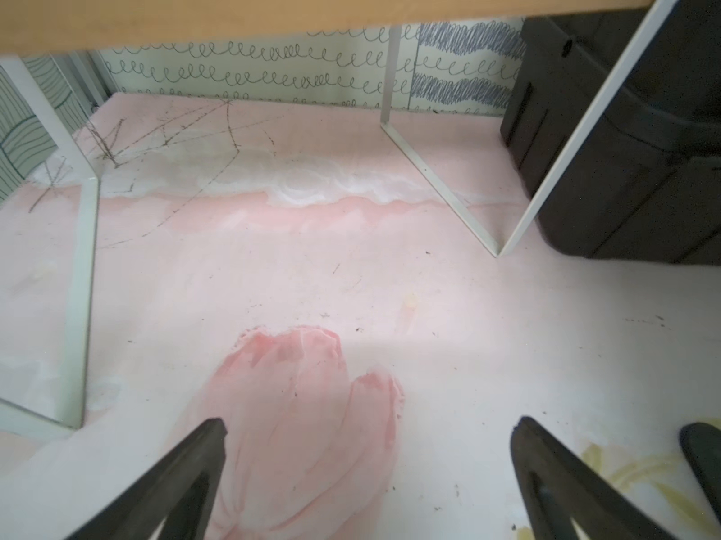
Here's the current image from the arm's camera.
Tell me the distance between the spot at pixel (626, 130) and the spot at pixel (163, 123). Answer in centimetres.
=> 39.6 cm
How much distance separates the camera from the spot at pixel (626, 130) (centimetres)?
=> 16.0 cm
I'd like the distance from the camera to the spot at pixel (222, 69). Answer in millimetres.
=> 365 mm
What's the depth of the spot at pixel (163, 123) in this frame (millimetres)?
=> 324 mm
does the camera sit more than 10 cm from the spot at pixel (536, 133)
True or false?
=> true
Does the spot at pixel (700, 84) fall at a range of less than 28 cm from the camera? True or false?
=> true
